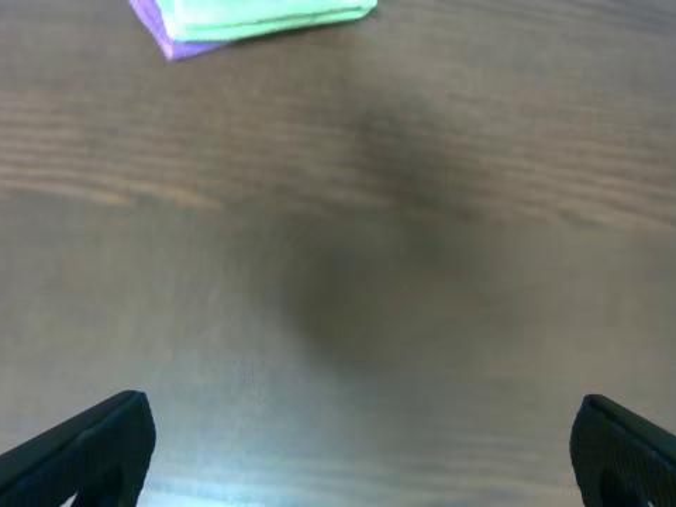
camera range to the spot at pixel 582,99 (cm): 36.2
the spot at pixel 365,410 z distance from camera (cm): 28.2
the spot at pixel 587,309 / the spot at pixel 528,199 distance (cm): 8.8
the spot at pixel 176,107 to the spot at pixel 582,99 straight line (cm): 31.7
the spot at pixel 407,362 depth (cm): 29.2
